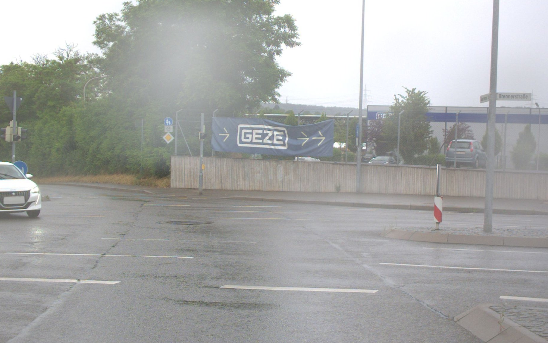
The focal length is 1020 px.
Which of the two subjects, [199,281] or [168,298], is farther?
[199,281]

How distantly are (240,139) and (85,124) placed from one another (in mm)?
34410

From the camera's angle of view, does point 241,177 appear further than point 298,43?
No

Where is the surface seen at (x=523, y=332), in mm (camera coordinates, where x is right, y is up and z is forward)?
(2019, -1291, 8248)

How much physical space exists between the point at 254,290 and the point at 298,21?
1570 inches

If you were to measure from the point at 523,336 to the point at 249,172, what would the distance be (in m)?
36.1

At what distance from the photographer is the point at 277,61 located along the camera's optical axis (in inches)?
2065

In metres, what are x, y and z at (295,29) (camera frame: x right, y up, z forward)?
(1.09, 7.05, 51.15)

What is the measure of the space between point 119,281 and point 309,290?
2.40 m

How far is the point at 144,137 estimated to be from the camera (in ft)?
196

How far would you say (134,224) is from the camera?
22713 millimetres

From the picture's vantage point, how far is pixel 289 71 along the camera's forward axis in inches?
1918

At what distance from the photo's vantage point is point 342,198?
3585cm

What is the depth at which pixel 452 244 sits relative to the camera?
18.7m

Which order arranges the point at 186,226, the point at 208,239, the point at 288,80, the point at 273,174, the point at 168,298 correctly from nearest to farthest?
the point at 168,298, the point at 208,239, the point at 186,226, the point at 273,174, the point at 288,80

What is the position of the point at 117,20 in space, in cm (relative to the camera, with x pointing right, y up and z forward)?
(-892, 855, 5822)

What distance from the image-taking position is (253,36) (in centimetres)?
4824

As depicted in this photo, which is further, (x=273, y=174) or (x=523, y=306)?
(x=273, y=174)

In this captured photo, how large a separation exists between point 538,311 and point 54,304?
4866 millimetres

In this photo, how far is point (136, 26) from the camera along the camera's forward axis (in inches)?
2315

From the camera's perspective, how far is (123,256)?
15.8m

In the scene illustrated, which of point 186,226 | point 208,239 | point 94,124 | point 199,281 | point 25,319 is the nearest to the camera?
point 25,319

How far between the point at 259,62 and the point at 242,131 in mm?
4748
